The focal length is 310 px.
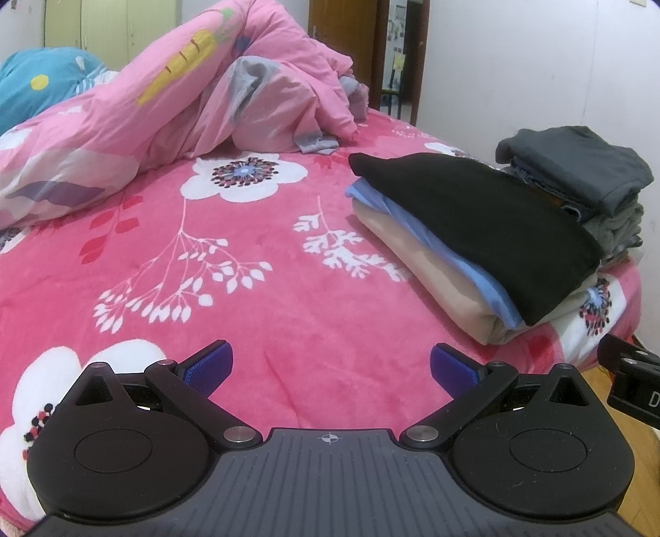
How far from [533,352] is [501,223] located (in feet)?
0.428

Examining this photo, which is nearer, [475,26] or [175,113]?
[175,113]

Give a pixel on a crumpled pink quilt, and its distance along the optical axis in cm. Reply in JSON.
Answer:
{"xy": [173, 95], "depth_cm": 47.1}

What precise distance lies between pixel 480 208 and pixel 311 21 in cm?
221.7

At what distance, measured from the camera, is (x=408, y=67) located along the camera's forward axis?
251.2 cm

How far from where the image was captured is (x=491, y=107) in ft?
4.298

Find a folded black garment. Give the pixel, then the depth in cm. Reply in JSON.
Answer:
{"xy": [474, 223], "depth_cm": 26.6}

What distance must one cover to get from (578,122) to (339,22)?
183.8 centimetres

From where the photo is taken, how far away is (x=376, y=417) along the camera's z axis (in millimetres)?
207

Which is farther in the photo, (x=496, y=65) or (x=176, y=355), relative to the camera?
(x=496, y=65)

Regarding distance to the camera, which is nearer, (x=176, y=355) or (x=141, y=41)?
(x=176, y=355)

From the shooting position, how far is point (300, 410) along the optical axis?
0.690 ft

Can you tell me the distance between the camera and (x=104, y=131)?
38.1 cm

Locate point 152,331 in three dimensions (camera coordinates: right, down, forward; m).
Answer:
(-0.171, 0.056, 0.257)

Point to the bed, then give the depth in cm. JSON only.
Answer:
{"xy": [256, 256], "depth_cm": 35.0}

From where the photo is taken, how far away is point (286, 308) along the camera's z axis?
28.9cm

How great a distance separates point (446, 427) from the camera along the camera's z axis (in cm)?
6.2

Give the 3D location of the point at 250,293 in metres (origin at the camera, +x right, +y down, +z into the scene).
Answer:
(-0.081, 0.020, 0.302)

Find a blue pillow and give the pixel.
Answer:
[41,83]

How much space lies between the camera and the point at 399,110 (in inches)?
118.03

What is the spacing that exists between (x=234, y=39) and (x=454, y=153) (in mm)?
650
